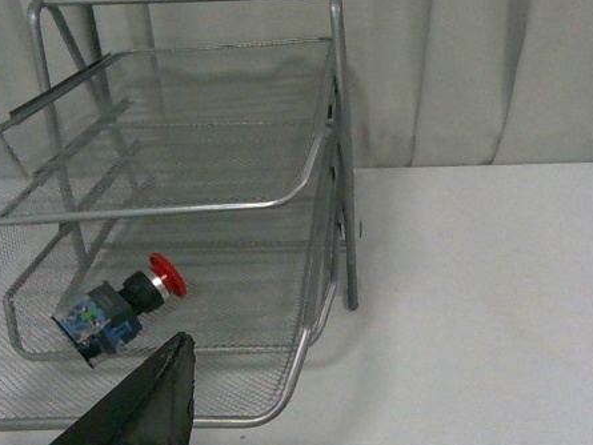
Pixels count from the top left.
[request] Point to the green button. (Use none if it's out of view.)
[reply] none
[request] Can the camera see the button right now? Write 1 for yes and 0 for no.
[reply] 1
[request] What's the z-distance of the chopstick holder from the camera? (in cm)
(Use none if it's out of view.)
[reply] none
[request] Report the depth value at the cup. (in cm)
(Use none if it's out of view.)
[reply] none
